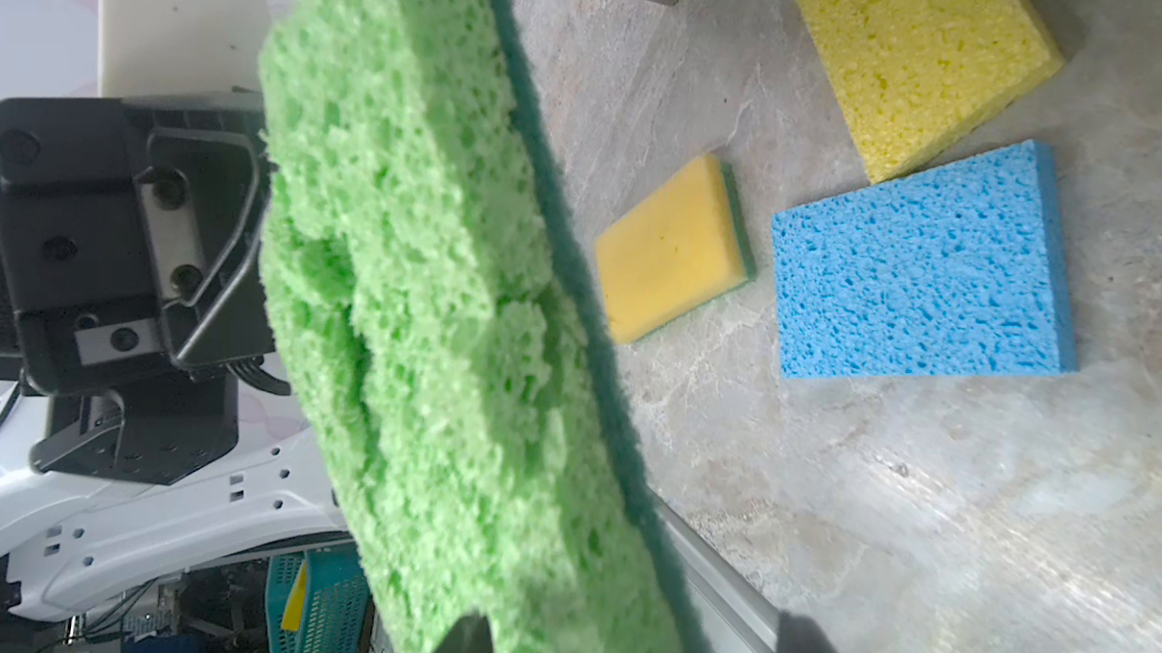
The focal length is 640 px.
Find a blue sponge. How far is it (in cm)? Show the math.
Location: (920, 266)
Edges: (776, 276), (1063, 256)
Size in the image = √((1063 - 776)² + (276 - 256)²) = 288 px
Actual size ≈ 12.1 cm
Distance = focal length × actual size / size in the image = 640 × 12.1 / 288 = 26.9 cm
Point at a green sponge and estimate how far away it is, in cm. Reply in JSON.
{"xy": [422, 262], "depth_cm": 9.5}
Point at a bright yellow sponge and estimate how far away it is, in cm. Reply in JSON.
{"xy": [933, 46], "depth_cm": 25.9}
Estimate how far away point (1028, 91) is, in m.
0.244
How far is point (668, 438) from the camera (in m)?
0.406
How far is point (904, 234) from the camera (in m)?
0.266
